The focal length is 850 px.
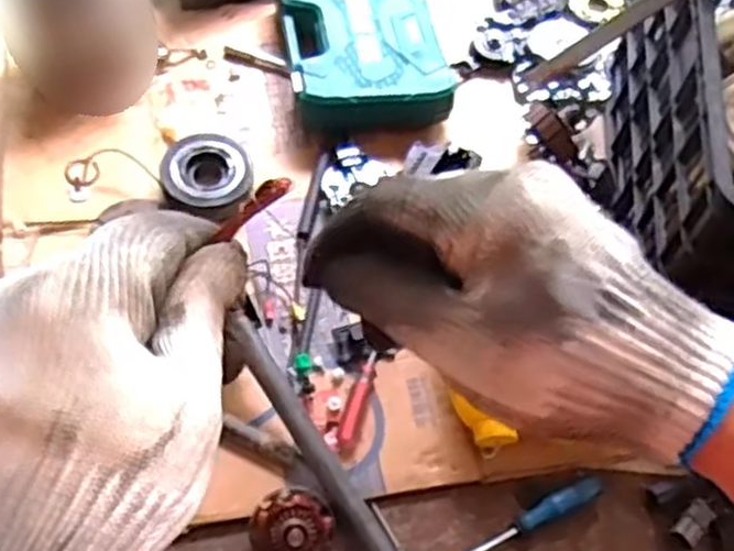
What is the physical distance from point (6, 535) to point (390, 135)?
878 millimetres

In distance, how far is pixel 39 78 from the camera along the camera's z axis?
106.5cm

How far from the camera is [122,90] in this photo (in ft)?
3.490

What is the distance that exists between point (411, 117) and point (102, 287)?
851mm

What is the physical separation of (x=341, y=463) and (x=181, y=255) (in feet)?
1.955

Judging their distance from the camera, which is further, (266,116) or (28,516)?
(266,116)

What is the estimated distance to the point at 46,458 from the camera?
0.716ft

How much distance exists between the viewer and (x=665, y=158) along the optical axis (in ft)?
2.894

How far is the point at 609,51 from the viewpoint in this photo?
1187 mm

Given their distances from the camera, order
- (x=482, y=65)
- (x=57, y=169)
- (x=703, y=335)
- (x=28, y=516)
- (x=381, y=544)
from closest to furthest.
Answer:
1. (x=28, y=516)
2. (x=703, y=335)
3. (x=381, y=544)
4. (x=57, y=169)
5. (x=482, y=65)

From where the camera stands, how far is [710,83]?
781 millimetres

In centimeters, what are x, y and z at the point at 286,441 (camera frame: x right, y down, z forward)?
(-7.8, 16.2, 81.9)

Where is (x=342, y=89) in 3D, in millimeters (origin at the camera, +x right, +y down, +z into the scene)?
(-29, -221, 1019)

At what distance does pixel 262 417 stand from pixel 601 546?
35.9 centimetres

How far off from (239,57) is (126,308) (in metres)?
0.931

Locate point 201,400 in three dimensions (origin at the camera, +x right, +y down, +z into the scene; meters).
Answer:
(-0.049, 0.037, 0.247)

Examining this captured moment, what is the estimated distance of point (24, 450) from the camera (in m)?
0.220

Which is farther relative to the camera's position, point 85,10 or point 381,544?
point 85,10

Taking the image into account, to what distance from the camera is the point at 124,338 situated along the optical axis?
0.238 metres

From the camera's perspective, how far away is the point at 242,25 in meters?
1.148

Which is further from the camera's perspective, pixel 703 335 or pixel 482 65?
pixel 482 65

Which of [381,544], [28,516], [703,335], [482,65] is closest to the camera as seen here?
[28,516]

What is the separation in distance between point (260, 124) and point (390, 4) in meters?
0.234
